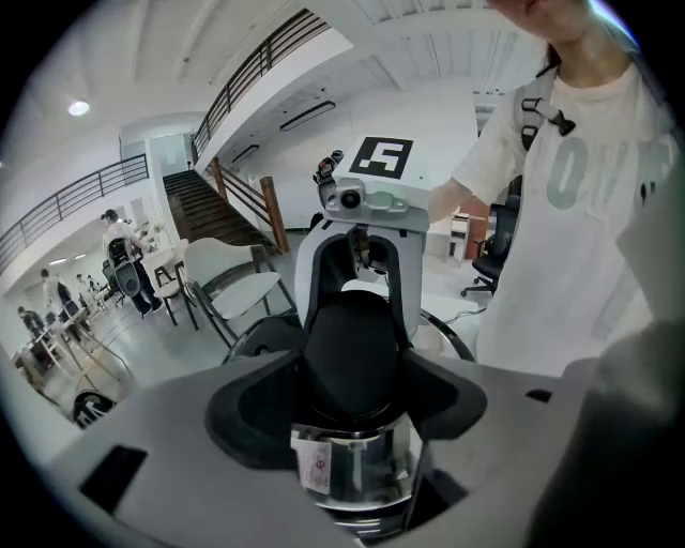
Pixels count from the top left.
The lid handle near <353, 336> has a depth from the camera of 3.6 inches.
Of the spot at pixel <424, 363> and the spot at pixel <294, 169>, the camera is closer to the spot at pixel <424, 363>.
From where the picture was taken, the spot at pixel <275, 133> is about 110.5 inches away.
In camera coordinates, the spot at pixel <404, 337> has a depth of 3.7 inches.
When the spot at pixel <414, 219> and the spot at pixel <287, 247> are compared by distance to the camera, the closer is the spot at pixel <414, 219>.
The z-distance from the camera to the spot at pixel <317, 298> is 4.8 inches.
Going straight from the lid handle near <353, 336> to the spot at pixel <287, 247> covers 113.6 inches.
The spot at pixel <317, 298> and the spot at pixel <404, 337> sit about 2.7 inches from each other.
